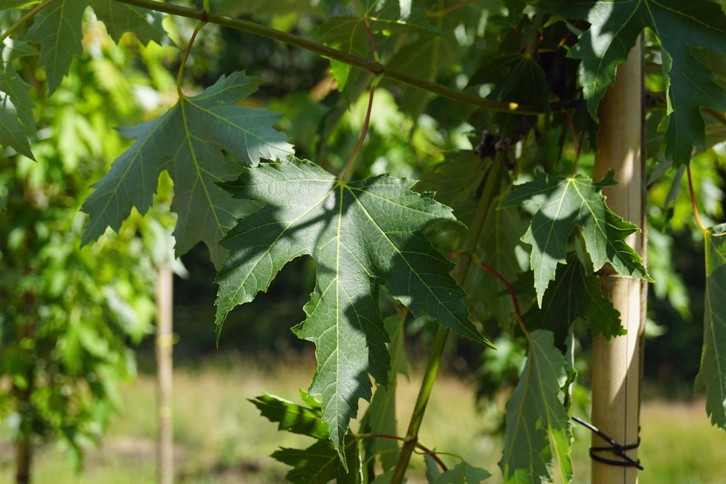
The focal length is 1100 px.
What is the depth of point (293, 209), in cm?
46.3
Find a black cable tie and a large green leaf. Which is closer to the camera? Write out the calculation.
Black cable tie: at (612, 448), depth ≈ 51.8 cm
Large green leaf: at (345, 268), depth ≈ 45.6 cm
Compare the depths: 45.6 < 51.8
Answer: large green leaf
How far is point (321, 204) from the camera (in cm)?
46.9
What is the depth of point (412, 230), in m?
0.456
